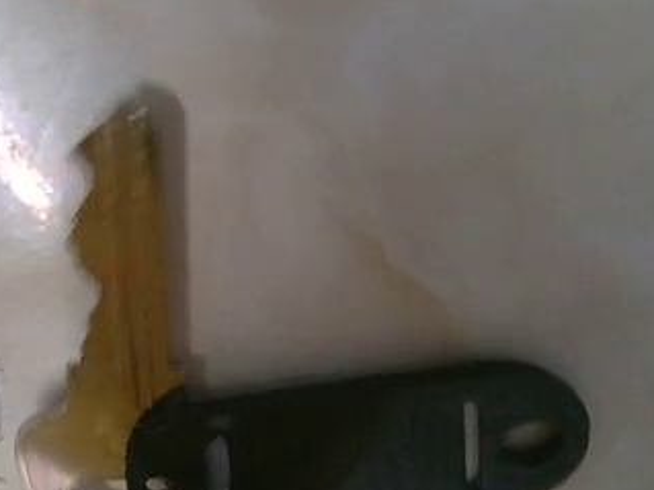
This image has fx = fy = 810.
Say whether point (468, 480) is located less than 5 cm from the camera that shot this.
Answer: Nope
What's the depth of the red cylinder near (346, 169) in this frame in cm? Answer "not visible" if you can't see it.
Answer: not visible
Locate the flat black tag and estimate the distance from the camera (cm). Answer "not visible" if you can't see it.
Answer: (382, 447), 8.6 cm
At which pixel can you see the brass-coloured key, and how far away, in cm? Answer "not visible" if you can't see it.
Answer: (130, 263), 7.5 cm
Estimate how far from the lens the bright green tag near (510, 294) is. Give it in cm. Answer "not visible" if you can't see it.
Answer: not visible
